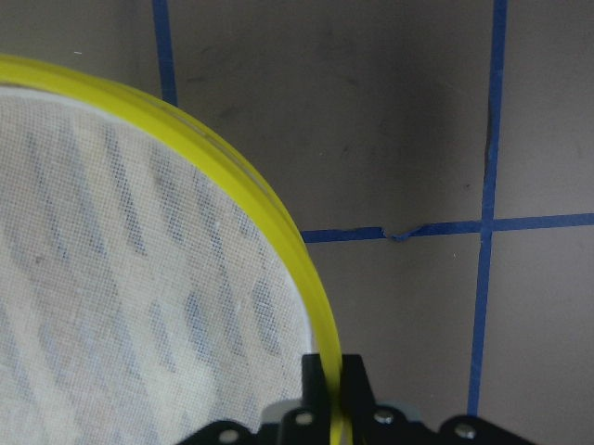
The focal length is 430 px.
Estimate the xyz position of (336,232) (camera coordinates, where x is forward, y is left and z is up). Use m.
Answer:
(0.335, -0.026, -0.010)

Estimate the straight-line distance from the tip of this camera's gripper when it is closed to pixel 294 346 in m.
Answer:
0.02

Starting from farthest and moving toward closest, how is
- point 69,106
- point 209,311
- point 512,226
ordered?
point 512,226
point 209,311
point 69,106

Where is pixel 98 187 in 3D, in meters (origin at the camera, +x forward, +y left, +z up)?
(0.157, 0.075, 0.012)

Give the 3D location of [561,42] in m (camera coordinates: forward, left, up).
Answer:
(0.311, -0.189, 0.130)

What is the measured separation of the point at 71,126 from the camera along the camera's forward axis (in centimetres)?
14.8

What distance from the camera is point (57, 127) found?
14.8 cm

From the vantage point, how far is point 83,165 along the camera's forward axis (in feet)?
0.51

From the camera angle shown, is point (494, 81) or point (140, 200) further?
point (494, 81)

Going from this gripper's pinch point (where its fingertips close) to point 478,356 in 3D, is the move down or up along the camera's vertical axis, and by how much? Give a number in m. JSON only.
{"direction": "down", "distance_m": 0.060}

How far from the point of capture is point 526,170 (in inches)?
13.16

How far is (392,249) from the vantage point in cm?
34.2

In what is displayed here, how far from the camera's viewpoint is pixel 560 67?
31.6 centimetres

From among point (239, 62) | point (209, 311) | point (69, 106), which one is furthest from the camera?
point (239, 62)

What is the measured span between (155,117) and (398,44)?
0.23 metres

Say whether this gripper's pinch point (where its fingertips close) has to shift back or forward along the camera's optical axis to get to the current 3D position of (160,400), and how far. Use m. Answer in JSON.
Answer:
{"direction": "forward", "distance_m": 0.020}

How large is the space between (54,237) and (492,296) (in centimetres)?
32.7

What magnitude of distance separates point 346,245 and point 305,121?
100 mm

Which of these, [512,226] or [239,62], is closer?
[239,62]

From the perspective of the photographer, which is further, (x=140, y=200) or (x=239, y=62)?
(x=239, y=62)

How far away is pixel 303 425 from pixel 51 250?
0.388 ft

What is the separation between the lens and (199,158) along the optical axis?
0.412 feet

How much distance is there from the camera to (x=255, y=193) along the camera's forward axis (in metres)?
0.13

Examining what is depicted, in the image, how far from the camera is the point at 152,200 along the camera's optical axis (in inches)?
6.26

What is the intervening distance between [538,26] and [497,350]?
0.26m

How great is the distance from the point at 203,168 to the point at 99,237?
6.4 centimetres

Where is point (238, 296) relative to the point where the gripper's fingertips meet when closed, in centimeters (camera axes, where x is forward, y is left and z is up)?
(0.8, 3.6, 3.0)
